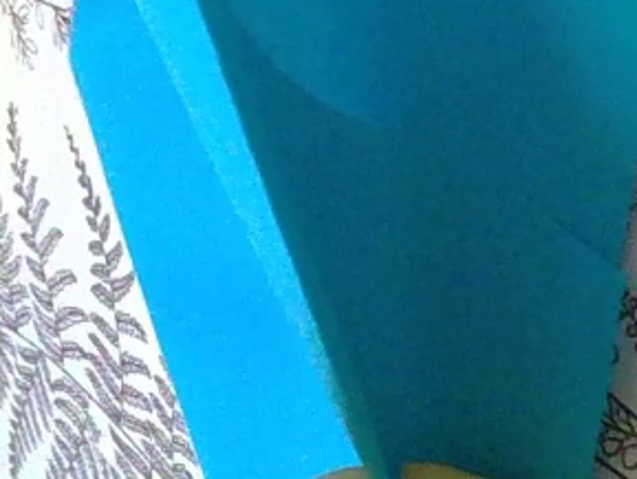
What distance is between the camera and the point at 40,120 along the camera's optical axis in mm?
175

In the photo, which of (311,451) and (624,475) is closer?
(624,475)

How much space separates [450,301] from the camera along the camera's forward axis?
0.078 m

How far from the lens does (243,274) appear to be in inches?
4.79

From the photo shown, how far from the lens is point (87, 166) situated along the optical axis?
0.527 feet

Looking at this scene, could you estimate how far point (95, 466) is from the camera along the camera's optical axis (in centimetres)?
17.5

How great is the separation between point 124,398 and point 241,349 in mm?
46

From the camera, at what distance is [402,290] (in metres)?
0.077

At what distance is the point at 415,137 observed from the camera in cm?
7.4

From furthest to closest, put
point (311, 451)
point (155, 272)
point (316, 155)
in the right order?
point (155, 272)
point (311, 451)
point (316, 155)

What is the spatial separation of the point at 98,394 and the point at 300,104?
116mm

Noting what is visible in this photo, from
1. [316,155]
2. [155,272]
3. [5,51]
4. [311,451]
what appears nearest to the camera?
[316,155]

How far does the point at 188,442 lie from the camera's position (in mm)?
144

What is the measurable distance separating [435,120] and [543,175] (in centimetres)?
1.1

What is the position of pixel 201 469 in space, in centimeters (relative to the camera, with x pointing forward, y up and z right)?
(13.4, -3.4, -1.7)

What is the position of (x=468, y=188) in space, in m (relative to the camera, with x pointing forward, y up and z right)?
(0.075, 0.005, 0.013)

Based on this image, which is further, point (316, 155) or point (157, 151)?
point (157, 151)

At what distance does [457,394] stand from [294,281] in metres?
0.020

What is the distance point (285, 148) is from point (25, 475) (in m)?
0.166

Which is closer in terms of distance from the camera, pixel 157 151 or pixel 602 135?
pixel 602 135

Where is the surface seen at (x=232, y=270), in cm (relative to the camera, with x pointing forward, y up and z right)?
(12.3, -0.4, -1.2)

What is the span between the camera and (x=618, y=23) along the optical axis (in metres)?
0.068
